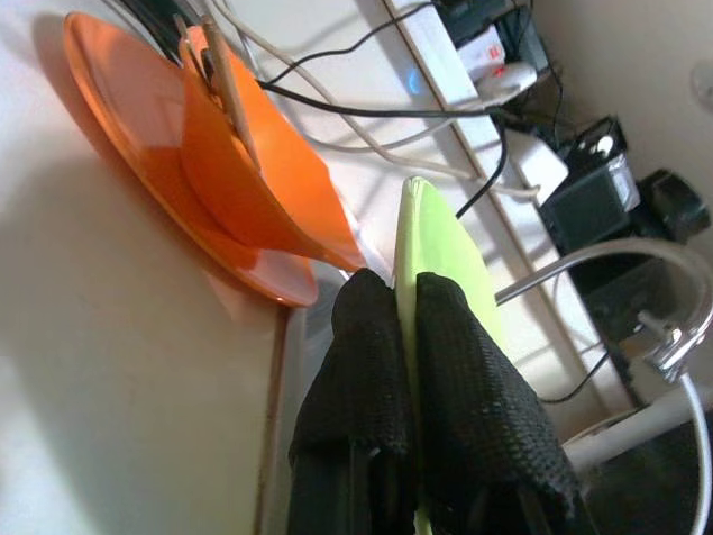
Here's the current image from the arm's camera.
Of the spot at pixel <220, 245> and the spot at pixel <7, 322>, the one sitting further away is the spot at pixel <220, 245>.
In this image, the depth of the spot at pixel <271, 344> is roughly 28.0 centimeters.
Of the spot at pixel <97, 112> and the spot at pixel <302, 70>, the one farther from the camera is the spot at pixel <302, 70>.
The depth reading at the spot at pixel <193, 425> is 18.3 centimeters.
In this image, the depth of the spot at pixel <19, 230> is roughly 16.0 centimeters.
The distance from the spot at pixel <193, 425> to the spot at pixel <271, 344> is 10.0 centimeters.
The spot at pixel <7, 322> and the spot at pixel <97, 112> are 11.6 centimeters apart.
